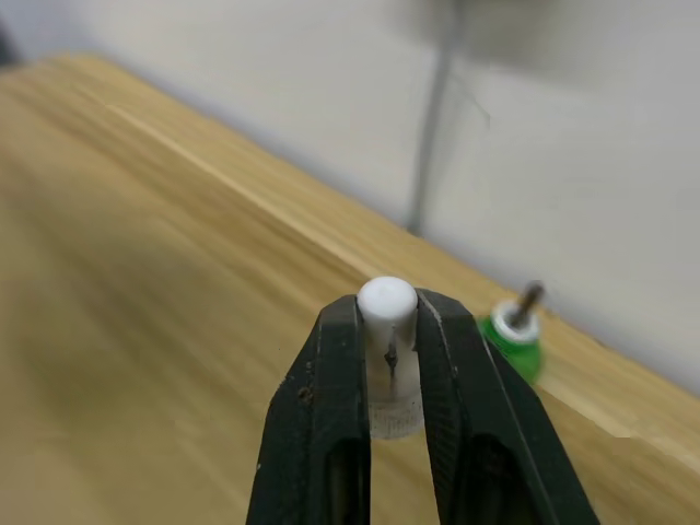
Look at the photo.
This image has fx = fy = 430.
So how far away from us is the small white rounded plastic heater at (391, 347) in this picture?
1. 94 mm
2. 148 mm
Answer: 1
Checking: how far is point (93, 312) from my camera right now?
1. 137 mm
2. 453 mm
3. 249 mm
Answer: 3
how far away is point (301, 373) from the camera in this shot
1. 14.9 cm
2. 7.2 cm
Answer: 2
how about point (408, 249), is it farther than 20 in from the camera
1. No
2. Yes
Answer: 1
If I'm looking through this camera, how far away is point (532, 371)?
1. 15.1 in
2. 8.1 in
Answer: 2
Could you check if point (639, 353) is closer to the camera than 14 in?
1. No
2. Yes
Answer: 2
